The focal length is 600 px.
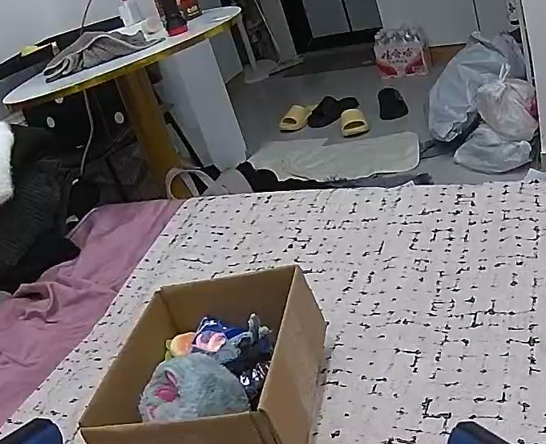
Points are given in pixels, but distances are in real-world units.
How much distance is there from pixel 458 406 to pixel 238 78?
10.167 feet

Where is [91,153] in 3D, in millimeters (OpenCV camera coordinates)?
(-522, -204, 1679)

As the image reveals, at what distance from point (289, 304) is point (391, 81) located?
7.796ft

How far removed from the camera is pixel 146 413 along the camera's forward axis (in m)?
0.47

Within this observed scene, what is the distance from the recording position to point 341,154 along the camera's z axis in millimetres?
2130

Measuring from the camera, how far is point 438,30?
274.0 centimetres

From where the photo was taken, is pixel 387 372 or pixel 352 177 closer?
pixel 387 372

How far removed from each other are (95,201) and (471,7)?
2164mm

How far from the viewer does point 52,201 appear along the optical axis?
3.278 ft

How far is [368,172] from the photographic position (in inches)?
76.59

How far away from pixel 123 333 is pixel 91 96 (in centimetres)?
104.4

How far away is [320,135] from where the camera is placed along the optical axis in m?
2.36

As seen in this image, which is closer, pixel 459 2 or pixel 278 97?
pixel 459 2

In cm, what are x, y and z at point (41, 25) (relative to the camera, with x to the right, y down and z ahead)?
(-79.9, -70.3, 191.3)

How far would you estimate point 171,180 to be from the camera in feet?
4.55

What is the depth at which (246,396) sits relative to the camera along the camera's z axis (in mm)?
477

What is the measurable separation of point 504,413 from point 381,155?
1.64m

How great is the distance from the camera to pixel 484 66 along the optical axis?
69.91 inches

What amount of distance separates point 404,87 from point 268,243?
1.97 meters

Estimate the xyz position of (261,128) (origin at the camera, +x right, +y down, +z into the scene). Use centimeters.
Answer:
(-4.8, -41.7, 264.1)

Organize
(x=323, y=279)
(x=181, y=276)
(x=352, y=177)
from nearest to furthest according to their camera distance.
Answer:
(x=323, y=279) → (x=181, y=276) → (x=352, y=177)

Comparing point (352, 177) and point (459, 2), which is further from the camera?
point (459, 2)

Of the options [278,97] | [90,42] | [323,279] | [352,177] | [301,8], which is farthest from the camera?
[301,8]
